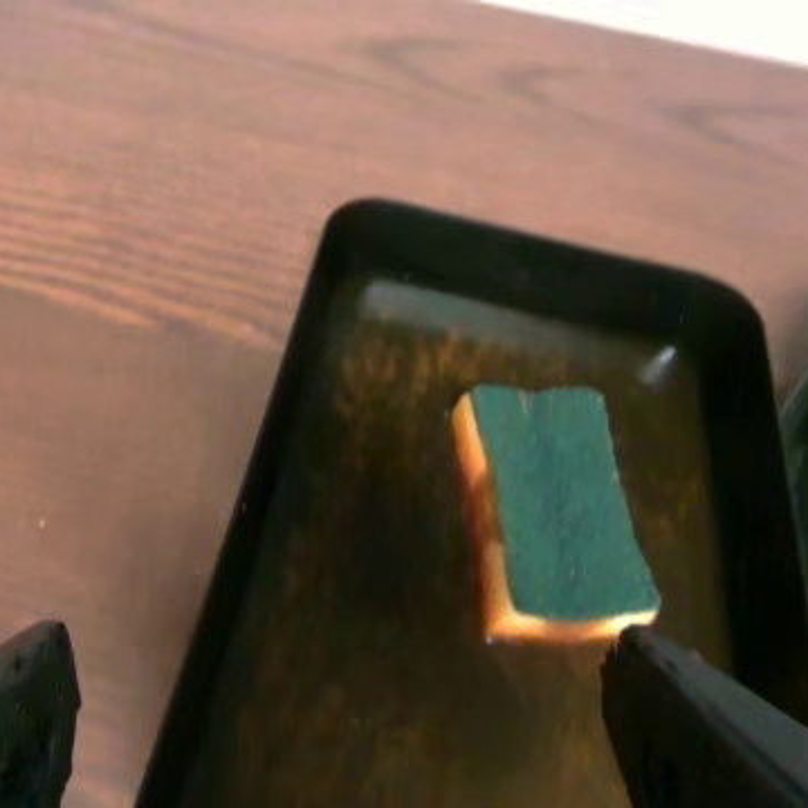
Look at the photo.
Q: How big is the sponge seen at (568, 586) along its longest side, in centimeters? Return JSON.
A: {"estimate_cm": 8.8}
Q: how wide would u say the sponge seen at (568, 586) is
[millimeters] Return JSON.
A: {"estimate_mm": 52}
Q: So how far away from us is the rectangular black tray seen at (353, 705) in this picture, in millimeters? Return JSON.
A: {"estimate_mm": 232}
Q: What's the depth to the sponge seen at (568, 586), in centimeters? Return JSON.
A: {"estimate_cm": 23.2}
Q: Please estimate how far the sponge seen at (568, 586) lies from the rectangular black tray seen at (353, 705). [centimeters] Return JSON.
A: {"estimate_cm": 7.8}
